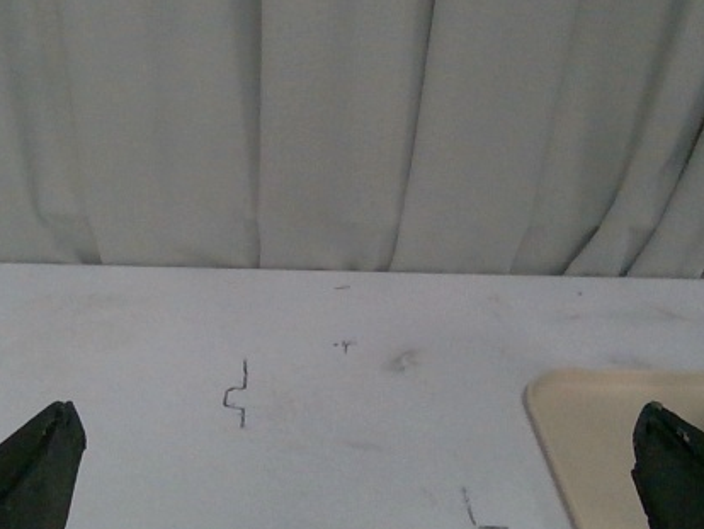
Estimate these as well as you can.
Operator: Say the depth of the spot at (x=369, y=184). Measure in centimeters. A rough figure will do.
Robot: 56 centimeters
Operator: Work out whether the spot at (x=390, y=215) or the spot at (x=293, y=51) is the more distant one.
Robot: The spot at (x=390, y=215)
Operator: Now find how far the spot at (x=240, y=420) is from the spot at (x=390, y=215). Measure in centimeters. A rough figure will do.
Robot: 22 centimeters
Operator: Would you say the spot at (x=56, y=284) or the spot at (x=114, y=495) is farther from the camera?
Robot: The spot at (x=56, y=284)
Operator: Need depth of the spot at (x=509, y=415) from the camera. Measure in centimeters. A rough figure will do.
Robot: 48 centimeters
